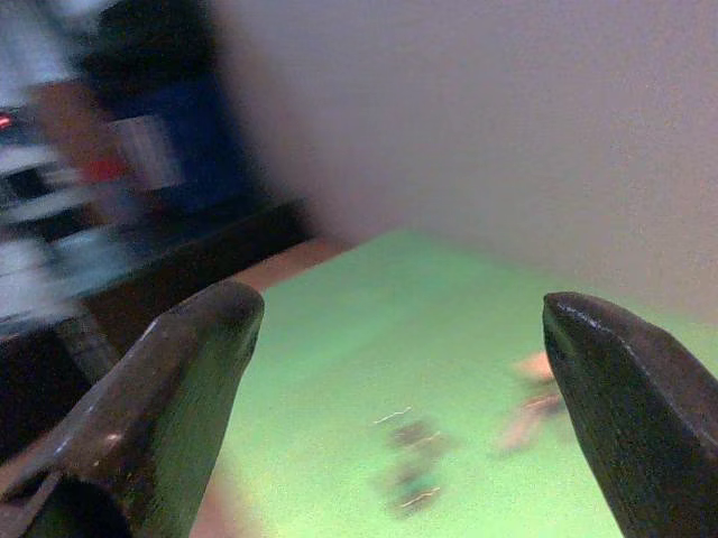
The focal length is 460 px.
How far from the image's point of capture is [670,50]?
1.287ft

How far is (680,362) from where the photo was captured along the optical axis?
6.8 centimetres

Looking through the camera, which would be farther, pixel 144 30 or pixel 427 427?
pixel 144 30

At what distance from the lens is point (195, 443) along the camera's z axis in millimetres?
74

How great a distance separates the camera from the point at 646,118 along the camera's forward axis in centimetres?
43.2

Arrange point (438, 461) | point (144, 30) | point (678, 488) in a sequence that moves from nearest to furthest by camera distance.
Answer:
point (678, 488) → point (438, 461) → point (144, 30)

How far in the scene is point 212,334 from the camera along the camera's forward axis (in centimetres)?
7.6

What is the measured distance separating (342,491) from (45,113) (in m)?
1.063

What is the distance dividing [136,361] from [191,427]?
1.4 centimetres

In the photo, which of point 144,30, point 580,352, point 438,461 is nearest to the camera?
point 580,352

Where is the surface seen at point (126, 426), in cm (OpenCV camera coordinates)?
(-3.0, 2.0, 5.8)

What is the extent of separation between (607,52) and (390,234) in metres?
0.484

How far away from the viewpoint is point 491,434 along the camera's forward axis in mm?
413

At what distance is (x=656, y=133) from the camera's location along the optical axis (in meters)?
0.430

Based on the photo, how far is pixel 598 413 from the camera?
0.080 metres

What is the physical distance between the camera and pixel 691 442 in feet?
0.194

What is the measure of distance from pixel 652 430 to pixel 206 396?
0.069 meters

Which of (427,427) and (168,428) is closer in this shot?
(168,428)

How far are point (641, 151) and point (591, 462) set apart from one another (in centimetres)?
46.3

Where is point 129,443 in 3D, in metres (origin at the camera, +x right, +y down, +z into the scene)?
(-0.029, 0.022, 0.058)

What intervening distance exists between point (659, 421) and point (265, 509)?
15.38 inches

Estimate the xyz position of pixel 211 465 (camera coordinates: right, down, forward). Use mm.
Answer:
(-28, 35, 83)

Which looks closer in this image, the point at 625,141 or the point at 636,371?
the point at 636,371
